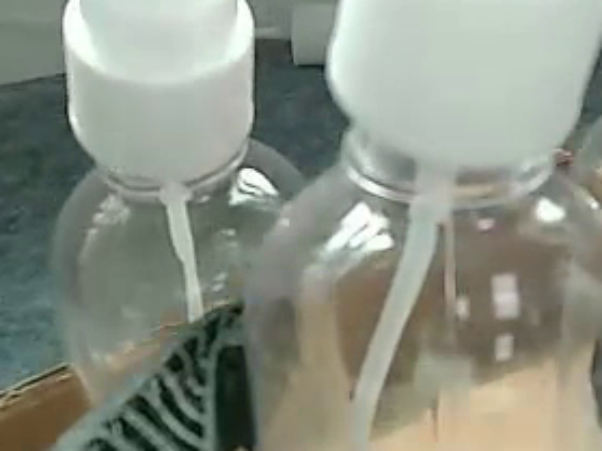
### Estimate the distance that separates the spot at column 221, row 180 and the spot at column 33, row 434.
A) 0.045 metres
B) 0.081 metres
B

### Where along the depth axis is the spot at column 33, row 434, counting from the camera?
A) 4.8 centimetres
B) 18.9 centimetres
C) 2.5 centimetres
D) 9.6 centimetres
B

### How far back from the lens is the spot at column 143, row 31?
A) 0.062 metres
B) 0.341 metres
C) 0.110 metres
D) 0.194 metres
C

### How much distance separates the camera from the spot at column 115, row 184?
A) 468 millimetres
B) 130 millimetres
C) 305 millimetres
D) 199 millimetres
B

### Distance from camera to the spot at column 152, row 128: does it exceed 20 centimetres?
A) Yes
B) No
B

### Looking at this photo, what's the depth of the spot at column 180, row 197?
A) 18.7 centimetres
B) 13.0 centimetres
B

